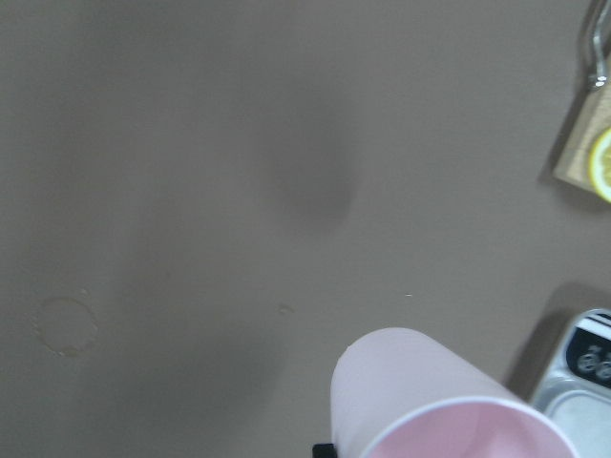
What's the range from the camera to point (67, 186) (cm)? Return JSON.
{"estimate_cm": 30.7}
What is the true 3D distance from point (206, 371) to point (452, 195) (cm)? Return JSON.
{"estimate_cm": 21.7}
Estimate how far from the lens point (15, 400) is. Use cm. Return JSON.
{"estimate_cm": 32.9}
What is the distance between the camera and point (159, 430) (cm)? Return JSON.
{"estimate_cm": 33.2}
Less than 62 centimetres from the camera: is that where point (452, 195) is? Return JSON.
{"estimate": true}
